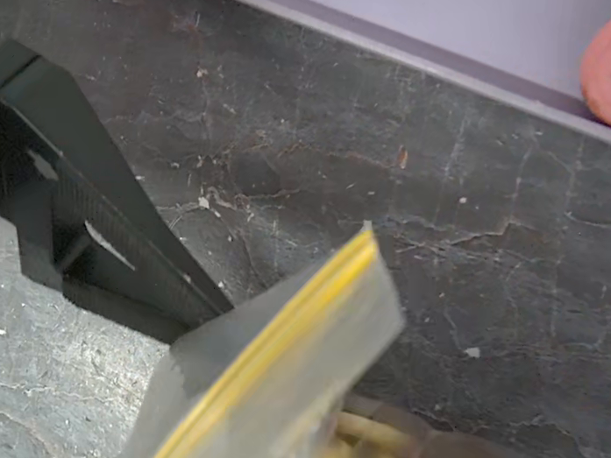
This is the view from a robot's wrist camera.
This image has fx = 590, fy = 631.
The image puts the spot at pixel (470,435) at a depth of 206mm.
By my estimate, the spot at pixel (530,26) is 211mm from the camera.
The scene depth at the spot at pixel (543,8) is 210mm.
From the viewpoint of this photo, the spot at pixel (553,168) is 208mm away.
